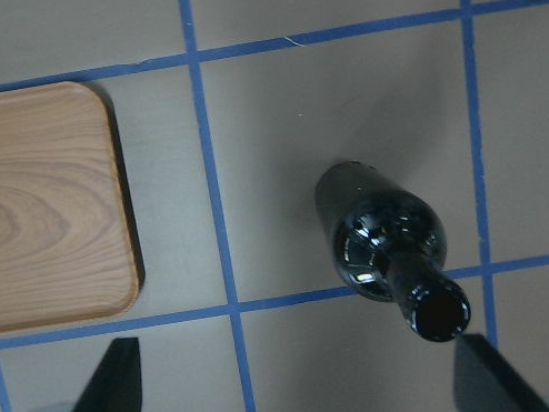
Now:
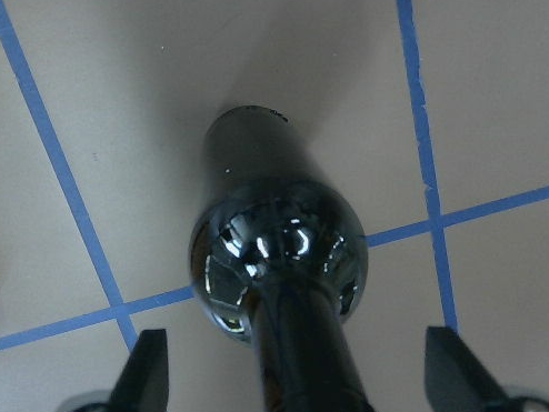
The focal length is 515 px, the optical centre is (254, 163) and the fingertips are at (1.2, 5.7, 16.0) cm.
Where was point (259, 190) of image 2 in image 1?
[378, 200]
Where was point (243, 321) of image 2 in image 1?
[374, 274]
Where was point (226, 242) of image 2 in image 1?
[357, 230]
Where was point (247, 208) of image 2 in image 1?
[371, 209]
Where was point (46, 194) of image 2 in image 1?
[199, 210]
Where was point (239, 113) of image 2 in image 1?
[347, 165]
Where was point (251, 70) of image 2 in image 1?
[358, 137]
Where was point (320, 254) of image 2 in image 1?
[420, 238]
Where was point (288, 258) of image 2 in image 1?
[399, 237]
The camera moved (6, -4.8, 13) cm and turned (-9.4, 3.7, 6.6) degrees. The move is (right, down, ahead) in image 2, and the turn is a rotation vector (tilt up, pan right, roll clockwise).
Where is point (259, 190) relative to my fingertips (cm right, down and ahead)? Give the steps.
Match in image 1: (378, 200)
Lens distortion: small
With the camera's turn undone = (378, 200) rotated by (9.4, -3.7, -6.6) degrees = (342, 103)
Parallax in y = 103 - 190 = -87 px
Pixels from centre = 103 - 163 = -60 px
Depth = (focal length * move down - pixels from centre * move ahead) / parallax = (515 * (-4.8) - (-60) * 13) / (-87) = (-2472 - (-780)) / (-87) = -1692 / (-87) = 19.4 cm
Right of the camera = (x - centre x) * depth / focal length = (259 - 254) * 19.4 / 515 = 0.2 cm
Down from the camera = (y - centre y) * depth / focal length = (190 - 163) * 19.4 / 515 = 1.0 cm
Offset = (right, down, depth) - fingertips = (0.2, 1.0, 19.4) - (1.2, 5.7, 16.0) = (-1.0, -4.7, 3.4) cm
Between the fingers? no
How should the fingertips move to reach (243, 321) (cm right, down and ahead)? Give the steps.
Match in image 1: (374, 274)
Lens distortion: small
With the camera's turn undone = (374, 274) rotated by (9.4, -3.7, -6.6) degrees = (344, 175)
Parallax in y = 175 - 321 = -146 px
Pixels from centre = 175 - 163 = 12 px
Depth = (focal length * move down - pixels from centre * move ahead) / parallax = (515 * (-4.8) - 12 * 13) / (-146) = (-2472 - 156) / (-146) = -2628 / (-146) = 18.0 cm
Right of the camera = (x - centre x) * depth / focal length = (243 - 254) * 18.0 / 515 = -0.4 cm
Down from the camera = (y - centre y) * depth / focal length = (321 - 163) * 18.0 / 515 = 5.5 cm
Offset = (right, down, depth) - fingertips = (-0.4, 5.5, 18.0) - (1.2, 5.7, 16.0) = (-1.6, -0.2, 2.0) cm
Between the fingers? no
